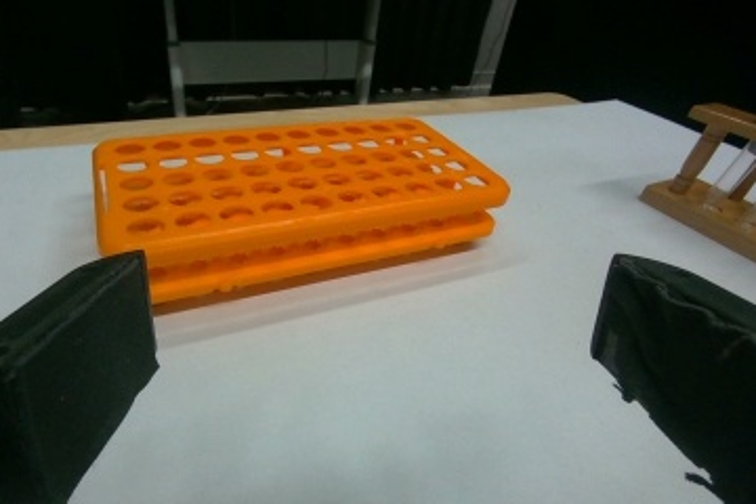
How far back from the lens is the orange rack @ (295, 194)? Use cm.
26.2 centimetres
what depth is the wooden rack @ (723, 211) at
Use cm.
36.9 centimetres
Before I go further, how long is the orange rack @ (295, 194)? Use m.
0.240 metres
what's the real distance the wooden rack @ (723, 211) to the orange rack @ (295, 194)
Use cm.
35.8 centimetres
